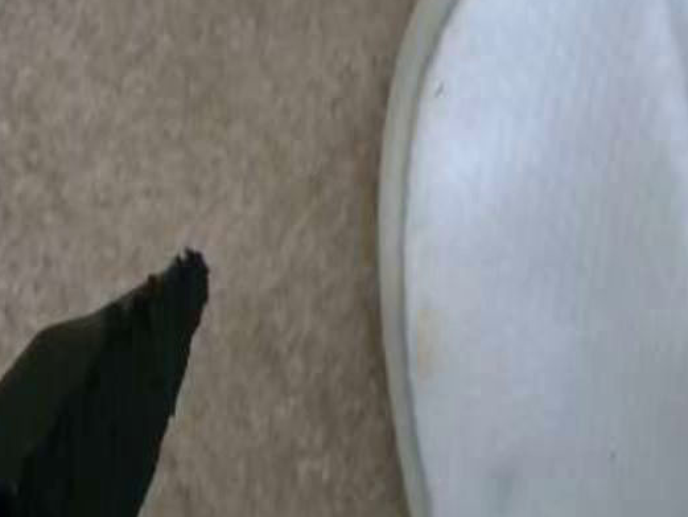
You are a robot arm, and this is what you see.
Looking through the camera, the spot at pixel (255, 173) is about 17.2 cm away.
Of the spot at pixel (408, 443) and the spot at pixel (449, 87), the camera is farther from the spot at pixel (408, 443).
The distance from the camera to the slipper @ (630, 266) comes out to 12.9 cm.
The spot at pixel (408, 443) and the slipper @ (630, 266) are 6.5 cm apart.
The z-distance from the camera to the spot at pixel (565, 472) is 14.1 cm.
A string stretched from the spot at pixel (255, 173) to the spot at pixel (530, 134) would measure 7.4 cm.
